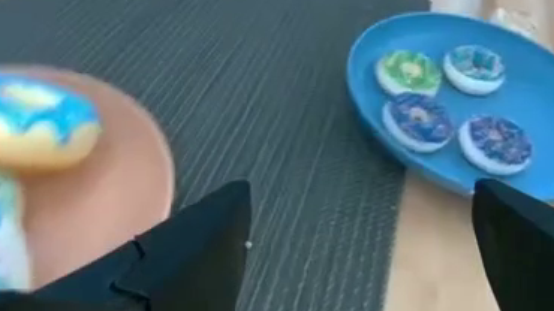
| measured depth of the point at (110,44) | 0.358 m. |
| the point at (187,11) distance from lens | 0.396 m. |
| closer one (the point at (235,29), the point at (446,217)) | The point at (446,217). |
| depth of the point at (430,305) | 0.246 m. |
